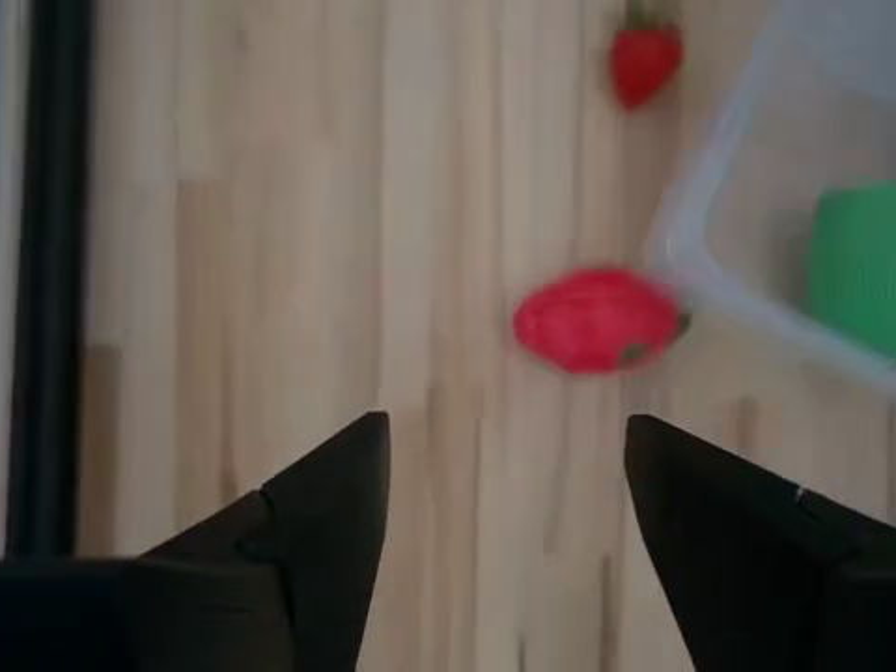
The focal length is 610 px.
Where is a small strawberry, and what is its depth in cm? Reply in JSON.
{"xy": [646, 47], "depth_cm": 25.9}
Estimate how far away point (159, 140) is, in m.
0.261
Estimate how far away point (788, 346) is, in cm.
28.5
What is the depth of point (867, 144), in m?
0.294
